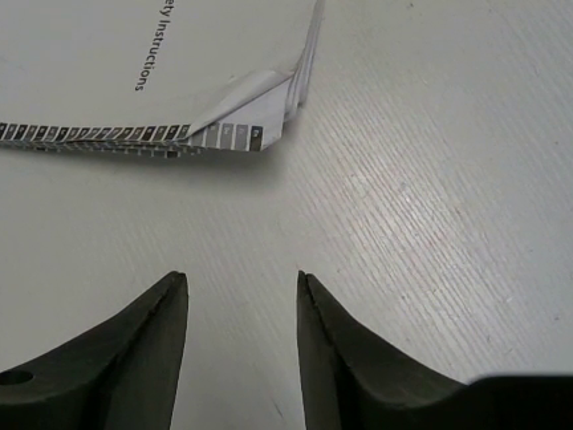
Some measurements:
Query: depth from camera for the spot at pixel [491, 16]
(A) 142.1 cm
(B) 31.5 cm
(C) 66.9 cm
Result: (B) 31.5 cm
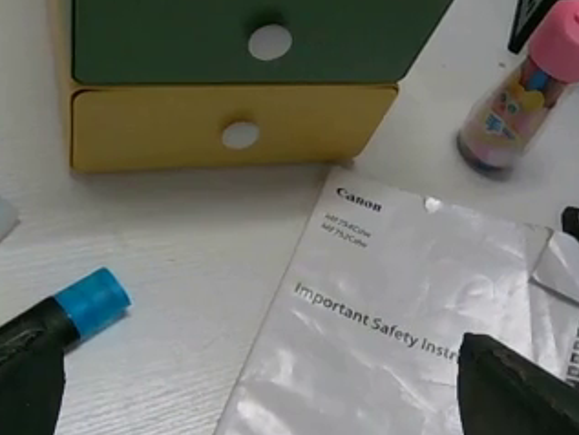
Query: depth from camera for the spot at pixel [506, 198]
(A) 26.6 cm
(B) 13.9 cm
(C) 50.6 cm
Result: (C) 50.6 cm
